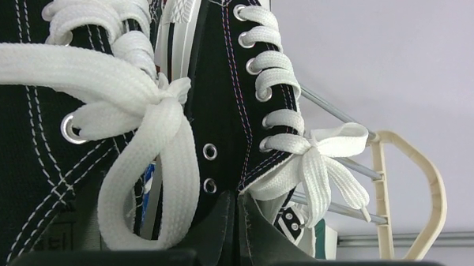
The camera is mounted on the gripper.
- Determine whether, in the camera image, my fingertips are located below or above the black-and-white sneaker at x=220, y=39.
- below
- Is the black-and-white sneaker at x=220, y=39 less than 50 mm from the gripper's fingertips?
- no
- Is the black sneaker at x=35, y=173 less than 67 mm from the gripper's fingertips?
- no
